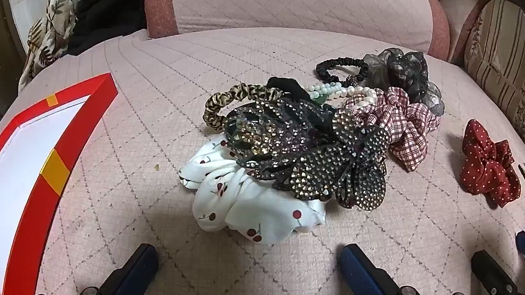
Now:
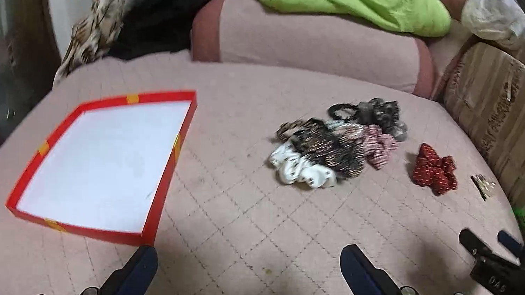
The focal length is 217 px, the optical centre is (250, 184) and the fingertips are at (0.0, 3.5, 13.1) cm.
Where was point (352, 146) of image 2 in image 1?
[359, 127]
